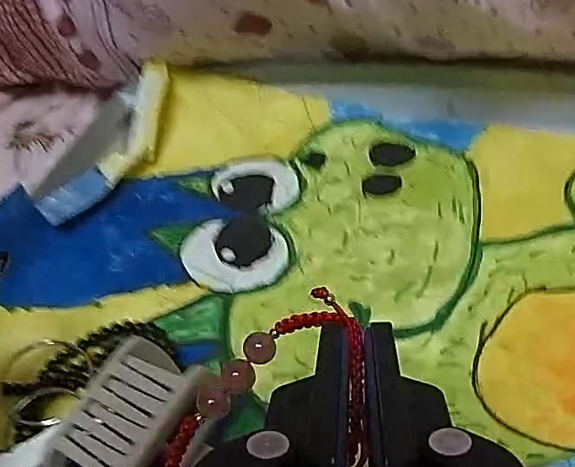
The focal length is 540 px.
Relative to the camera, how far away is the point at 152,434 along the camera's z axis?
0.452ft

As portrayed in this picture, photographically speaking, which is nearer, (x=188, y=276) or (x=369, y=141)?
(x=188, y=276)

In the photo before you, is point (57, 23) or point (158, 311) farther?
point (57, 23)

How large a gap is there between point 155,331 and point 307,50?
16.1 cm

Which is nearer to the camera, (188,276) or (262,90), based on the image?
(188,276)

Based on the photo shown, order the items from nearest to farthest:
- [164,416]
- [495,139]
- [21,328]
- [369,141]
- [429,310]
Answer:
[164,416], [429,310], [21,328], [495,139], [369,141]

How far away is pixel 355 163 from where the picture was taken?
0.887ft

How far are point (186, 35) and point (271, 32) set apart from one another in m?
0.047

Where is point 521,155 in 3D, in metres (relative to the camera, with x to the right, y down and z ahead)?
(0.115, -0.038, 0.245)

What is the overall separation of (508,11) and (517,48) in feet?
0.097

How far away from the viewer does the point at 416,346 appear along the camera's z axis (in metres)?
0.194

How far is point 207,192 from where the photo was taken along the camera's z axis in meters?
0.279

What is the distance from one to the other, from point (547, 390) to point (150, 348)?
13.6 cm

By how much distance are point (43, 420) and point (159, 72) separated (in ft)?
0.651

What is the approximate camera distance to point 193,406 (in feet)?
0.492

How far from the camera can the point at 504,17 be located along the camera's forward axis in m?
0.196

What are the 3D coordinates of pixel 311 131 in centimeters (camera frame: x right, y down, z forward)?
(1.3, -5.6, 29.0)

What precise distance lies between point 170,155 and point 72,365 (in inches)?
5.44

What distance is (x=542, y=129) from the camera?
0.821 ft

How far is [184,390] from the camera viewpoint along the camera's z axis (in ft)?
0.483

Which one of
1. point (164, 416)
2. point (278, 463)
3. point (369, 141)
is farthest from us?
point (369, 141)

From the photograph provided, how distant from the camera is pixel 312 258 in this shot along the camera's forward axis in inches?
9.28

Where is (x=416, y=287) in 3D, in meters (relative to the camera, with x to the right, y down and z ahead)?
(0.052, 0.022, 0.212)
